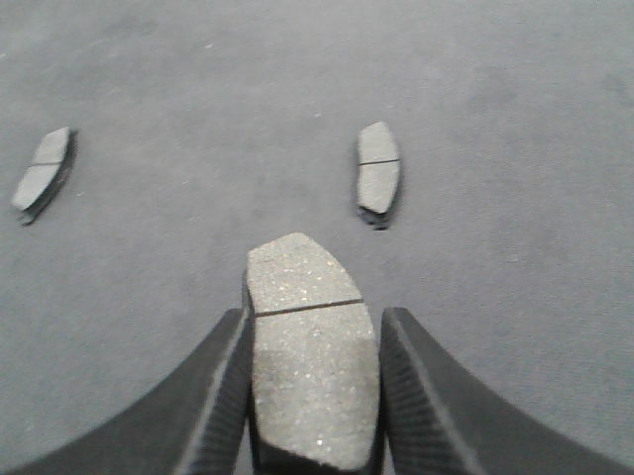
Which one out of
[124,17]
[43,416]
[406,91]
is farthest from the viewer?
[124,17]

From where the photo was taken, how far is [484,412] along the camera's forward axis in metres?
0.07

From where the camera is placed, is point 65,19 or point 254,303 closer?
point 254,303

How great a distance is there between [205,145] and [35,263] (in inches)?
7.22

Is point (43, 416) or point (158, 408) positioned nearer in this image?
point (158, 408)

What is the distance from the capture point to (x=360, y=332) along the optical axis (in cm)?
13.6

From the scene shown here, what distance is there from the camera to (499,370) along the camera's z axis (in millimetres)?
331

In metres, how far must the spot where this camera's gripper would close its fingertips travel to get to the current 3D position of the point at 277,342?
0.02

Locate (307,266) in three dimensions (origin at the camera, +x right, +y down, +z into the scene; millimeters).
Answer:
(-3, 15, 163)

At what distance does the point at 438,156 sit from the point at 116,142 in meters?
0.32

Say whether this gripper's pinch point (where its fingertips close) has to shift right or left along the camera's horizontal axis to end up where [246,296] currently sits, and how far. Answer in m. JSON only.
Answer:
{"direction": "left", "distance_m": 0.023}

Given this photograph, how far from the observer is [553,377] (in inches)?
12.76

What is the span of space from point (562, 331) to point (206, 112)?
380mm

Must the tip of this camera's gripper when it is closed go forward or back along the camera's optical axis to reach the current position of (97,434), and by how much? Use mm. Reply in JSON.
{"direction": "back", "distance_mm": 53}

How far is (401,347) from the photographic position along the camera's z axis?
9.9 cm

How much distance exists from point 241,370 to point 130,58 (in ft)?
1.86

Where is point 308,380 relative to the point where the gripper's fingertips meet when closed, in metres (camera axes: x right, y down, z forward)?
(-0.002, 0.009, 0.003)

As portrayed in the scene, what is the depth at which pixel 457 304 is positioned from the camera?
0.36 metres

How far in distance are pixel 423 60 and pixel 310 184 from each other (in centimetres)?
18.9

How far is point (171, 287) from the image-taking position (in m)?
0.40

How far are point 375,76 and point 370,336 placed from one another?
41.5cm

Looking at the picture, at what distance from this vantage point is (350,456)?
109mm

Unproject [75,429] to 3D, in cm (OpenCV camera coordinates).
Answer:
(-17.0, 14.7, 35.3)

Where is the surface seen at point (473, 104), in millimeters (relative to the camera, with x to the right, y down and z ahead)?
(147, -112, 465)

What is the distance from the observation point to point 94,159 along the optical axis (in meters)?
0.49

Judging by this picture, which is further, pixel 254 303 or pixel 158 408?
pixel 254 303

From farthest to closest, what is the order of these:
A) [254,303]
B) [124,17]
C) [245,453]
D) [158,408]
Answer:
[124,17]
[245,453]
[254,303]
[158,408]
